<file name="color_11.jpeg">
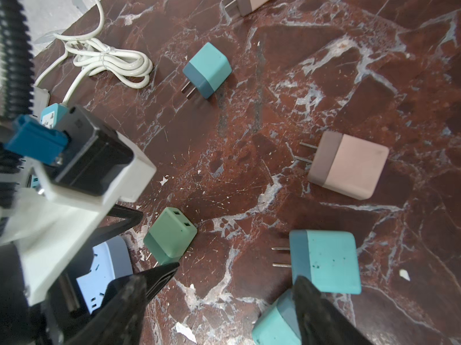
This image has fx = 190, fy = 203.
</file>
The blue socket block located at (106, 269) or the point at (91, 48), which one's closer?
The blue socket block located at (106, 269)
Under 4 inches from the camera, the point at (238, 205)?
No
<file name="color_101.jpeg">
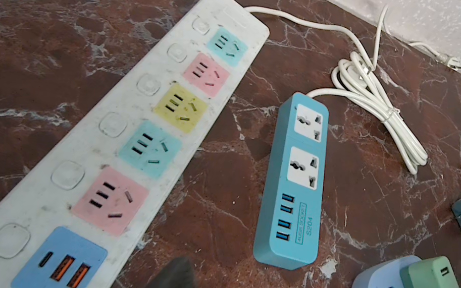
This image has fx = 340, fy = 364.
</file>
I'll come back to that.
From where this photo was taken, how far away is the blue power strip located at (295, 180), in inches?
Around 13 inches
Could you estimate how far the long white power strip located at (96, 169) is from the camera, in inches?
Around 11 inches
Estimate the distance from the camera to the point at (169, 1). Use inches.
Around 15 inches
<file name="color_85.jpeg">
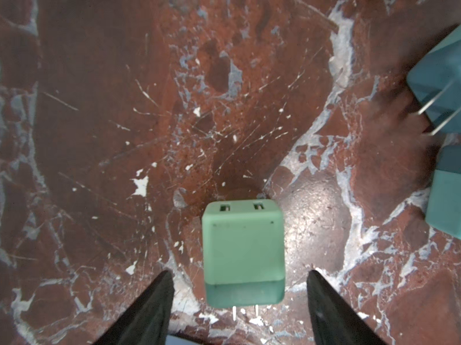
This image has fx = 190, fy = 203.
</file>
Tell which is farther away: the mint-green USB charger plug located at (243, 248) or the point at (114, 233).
The point at (114, 233)
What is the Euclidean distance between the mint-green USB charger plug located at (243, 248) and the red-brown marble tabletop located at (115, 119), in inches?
Around 4 inches
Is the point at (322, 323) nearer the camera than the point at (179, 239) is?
Yes
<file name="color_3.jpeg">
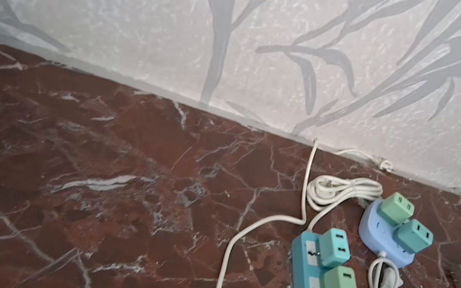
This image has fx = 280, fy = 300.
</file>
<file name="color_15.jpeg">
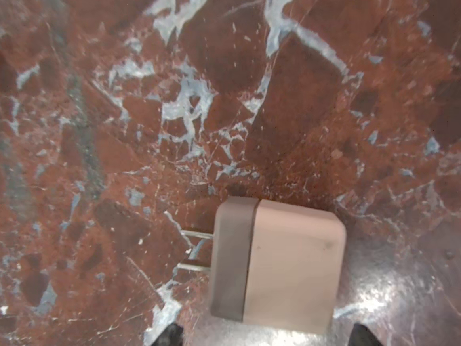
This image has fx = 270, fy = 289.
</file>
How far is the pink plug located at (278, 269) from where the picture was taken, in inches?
Around 4 inches
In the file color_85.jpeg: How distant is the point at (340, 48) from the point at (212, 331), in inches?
Around 7 inches
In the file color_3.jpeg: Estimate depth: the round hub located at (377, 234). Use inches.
Around 18 inches
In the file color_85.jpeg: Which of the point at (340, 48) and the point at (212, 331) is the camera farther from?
The point at (212, 331)
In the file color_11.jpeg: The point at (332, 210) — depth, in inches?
Around 7 inches
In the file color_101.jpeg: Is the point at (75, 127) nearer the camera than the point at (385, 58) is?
Yes
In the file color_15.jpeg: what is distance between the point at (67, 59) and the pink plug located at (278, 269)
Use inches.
Around 5 inches
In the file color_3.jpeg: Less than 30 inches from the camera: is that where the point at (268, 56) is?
Yes
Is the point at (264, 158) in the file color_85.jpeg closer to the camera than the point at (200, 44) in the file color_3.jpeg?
Yes
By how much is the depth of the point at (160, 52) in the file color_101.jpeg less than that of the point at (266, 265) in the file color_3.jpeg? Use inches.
3 inches
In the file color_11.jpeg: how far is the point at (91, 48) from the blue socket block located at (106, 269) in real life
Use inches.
Around 13 inches
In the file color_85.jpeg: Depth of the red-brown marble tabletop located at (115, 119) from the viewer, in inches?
Around 4 inches
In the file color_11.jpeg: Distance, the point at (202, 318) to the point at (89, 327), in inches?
Around 7 inches
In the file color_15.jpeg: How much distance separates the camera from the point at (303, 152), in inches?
Around 4 inches
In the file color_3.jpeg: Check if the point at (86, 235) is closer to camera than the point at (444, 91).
Yes
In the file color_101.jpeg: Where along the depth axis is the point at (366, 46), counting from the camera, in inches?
Around 20 inches
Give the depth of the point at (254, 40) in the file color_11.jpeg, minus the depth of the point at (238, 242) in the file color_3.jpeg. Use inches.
-7 inches
